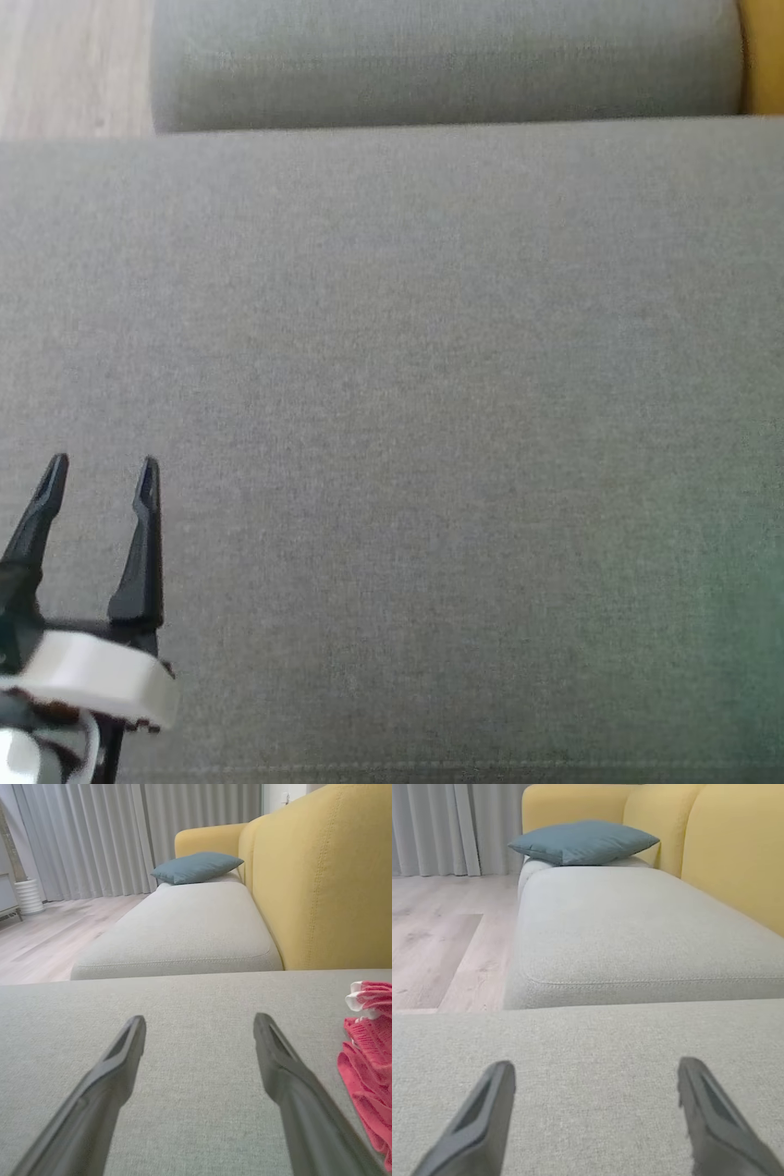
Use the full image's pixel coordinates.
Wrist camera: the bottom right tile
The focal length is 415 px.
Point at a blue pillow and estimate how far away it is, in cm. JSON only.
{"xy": [581, 842], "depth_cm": 162.4}
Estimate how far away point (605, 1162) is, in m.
0.265
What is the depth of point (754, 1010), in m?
0.467
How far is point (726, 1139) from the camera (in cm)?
7.7
